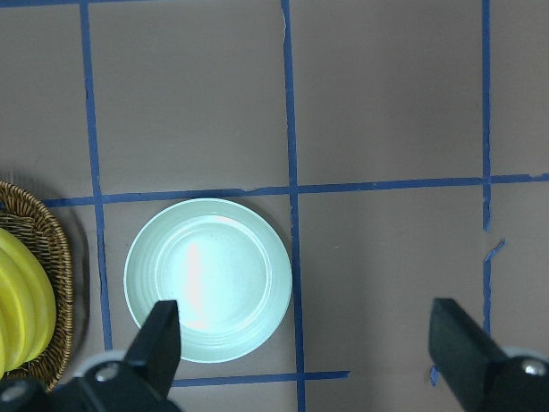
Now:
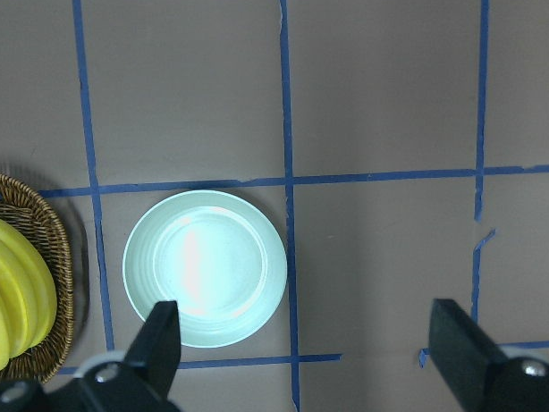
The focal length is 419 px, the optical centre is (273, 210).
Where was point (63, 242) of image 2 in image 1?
[64, 251]
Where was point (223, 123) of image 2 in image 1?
[228, 132]
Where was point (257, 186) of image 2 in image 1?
[261, 195]
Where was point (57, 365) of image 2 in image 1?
[54, 380]
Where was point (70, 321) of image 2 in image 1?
[69, 333]
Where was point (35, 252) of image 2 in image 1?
[35, 262]
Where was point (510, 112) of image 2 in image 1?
[515, 120]
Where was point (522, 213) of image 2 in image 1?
[532, 222]
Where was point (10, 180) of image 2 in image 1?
[13, 188]
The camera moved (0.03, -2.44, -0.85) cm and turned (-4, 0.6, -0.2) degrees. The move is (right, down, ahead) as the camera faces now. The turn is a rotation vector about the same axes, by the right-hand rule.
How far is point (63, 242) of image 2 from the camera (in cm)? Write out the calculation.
Same point in image 1: (64, 251)
Lens distortion: small
Without the rotation = (64, 251) rotated by (4, -0.6, 0.2) degrees = (59, 221)
Shift in y = 221 − 242 = -21 px
Pixels from centre = 221 − 210 = 11 px
Depth = (focal length × move down − pixels from centre × move ahead) / shift = (419 × (-2.44) − 11 × (-0.85)) / (-21) = (-1022.36 − (-9.35)) / (-21) = -1013.01 / (-21) = 48.2 cm
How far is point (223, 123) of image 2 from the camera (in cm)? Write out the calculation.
Same point in image 1: (228, 132)
Lens distortion: small
Without the rotation = (228, 132) rotated by (4, -0.6, 0.2) degrees = (223, 101)
Shift in y = 101 − 123 = -22 px
Pixels from centre = 101 − 210 = -109 px
Depth = (focal length × move down − pixels from centre × move ahead) / shift = (419 × (-2.44) − (-109) × (-0.85)) / (-22) = (-1022.36 − 92.65) / (-22) = -1115.01 / (-22) = 50.7 cm
